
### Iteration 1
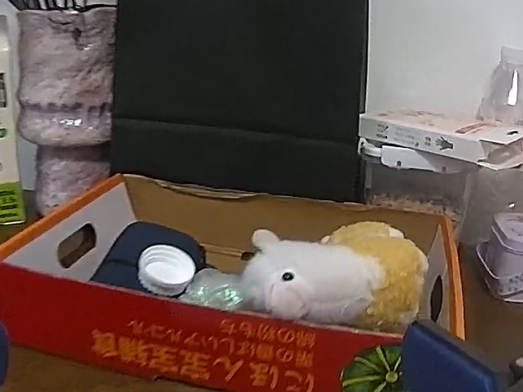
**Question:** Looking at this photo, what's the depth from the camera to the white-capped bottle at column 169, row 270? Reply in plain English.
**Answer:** The white-capped bottle at column 169, row 270 sits about 442 mm away.

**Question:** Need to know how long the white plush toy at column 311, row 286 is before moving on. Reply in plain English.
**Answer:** It measures roughly 81 mm.


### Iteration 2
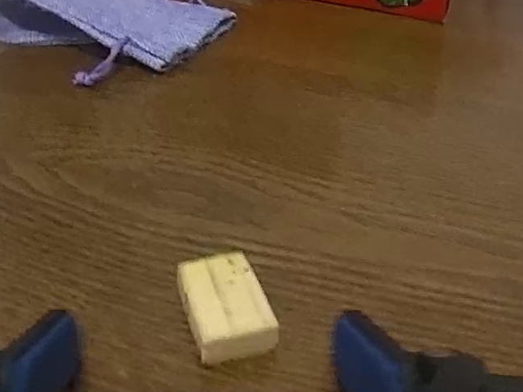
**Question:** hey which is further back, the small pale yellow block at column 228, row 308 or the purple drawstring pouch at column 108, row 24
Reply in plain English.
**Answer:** The farther one is the purple drawstring pouch.

